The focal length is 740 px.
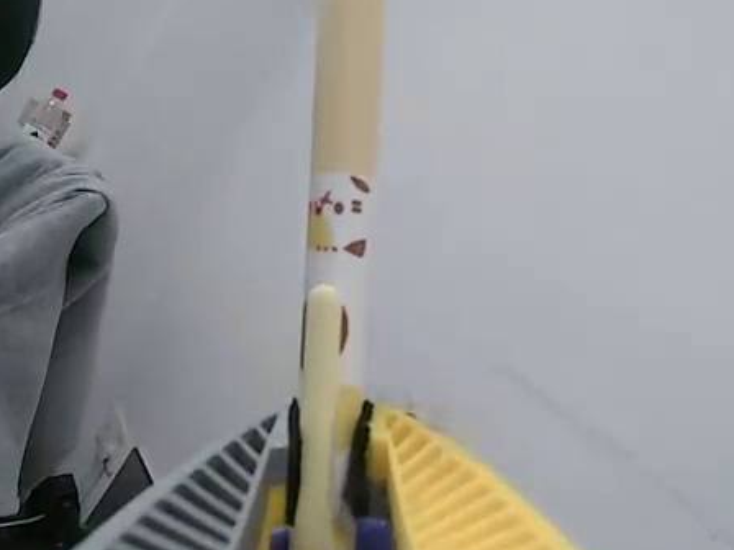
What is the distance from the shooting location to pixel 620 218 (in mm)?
783

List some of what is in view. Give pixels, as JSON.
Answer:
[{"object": "cream pen", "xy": [343, 81]}]

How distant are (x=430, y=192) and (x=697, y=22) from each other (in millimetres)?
373

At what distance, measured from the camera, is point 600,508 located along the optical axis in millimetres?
713

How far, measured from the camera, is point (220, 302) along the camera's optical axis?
1245mm

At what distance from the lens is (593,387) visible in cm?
75.0

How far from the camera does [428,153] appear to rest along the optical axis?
1.016 metres

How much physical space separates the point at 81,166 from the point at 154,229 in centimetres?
84.5

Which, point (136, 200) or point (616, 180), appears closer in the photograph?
point (616, 180)

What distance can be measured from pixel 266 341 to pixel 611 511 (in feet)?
1.904

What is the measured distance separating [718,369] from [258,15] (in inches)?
44.30

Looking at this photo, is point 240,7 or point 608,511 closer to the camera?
point 608,511

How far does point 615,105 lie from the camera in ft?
2.749

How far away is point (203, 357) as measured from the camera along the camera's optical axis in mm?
1229

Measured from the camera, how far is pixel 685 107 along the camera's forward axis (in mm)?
771

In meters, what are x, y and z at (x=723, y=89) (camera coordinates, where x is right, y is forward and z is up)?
(0.360, 0.747, 0.188)

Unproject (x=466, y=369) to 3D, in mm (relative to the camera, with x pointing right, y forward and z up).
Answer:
(114, 865, -108)

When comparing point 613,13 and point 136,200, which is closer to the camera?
point 613,13
